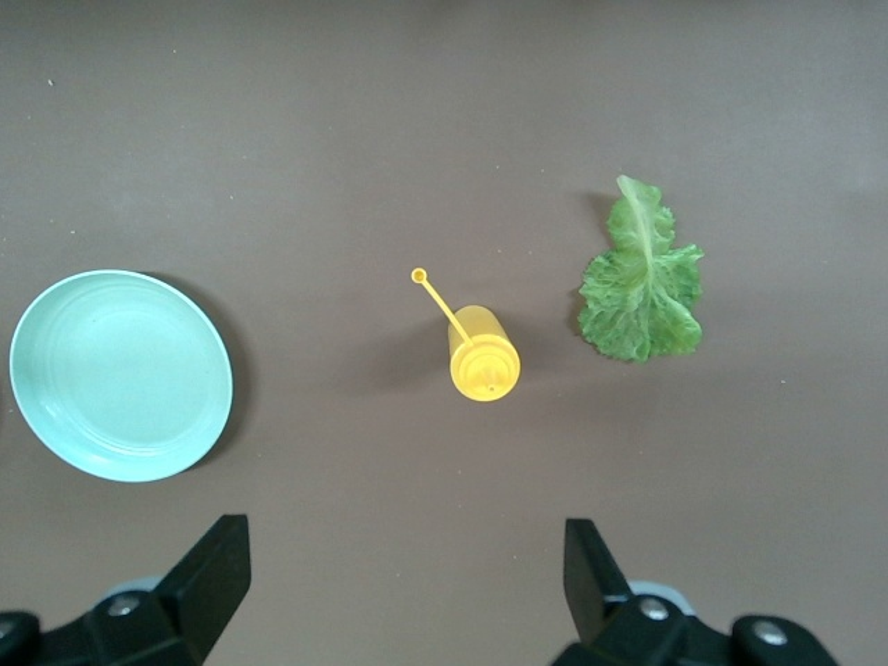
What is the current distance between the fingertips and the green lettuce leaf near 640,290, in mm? 376 millimetres.
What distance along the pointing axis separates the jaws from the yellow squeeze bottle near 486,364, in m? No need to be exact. 0.19 metres.
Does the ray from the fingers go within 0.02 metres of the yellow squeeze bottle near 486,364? No.
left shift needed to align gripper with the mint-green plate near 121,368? Yes.
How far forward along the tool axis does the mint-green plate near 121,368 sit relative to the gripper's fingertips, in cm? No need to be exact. 34 centimetres.
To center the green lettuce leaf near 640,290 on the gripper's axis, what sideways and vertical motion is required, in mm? Right by 185 millimetres, up by 62 millimetres.
